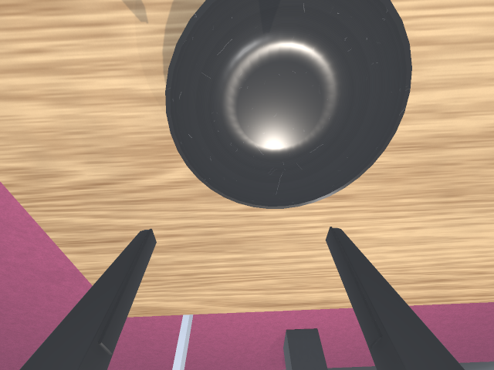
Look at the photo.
The left/right gap between the gripper fingers and the bowl seen at (287, 95) measures 3.6 cm right.
The distance from the fingertips to pixel (413, 256) is 32.6 cm.
From the fingertips, the distance to pixel (323, 253) comes to 24.3 cm.
Only counting the approach direction, the bowl seen at (287, 95) is forward of the fingertip plane by 11.6 cm.
Along the camera's viewing axis, pixel (228, 269) is 31.0 cm out.
